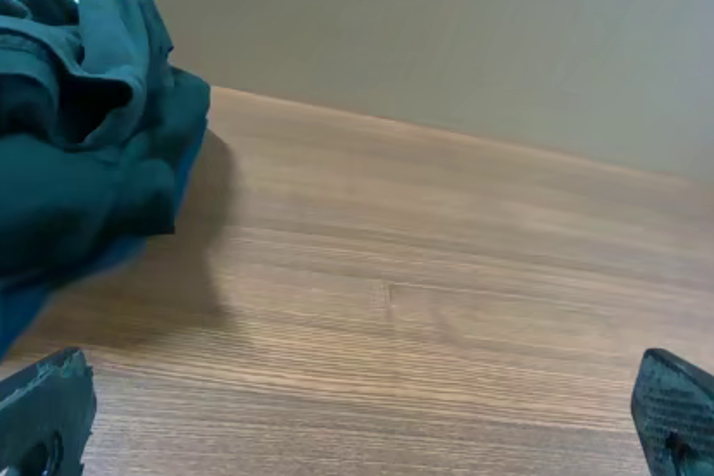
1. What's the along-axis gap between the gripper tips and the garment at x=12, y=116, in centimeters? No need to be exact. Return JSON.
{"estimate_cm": 19}
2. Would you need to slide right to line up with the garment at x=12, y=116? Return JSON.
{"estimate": false}
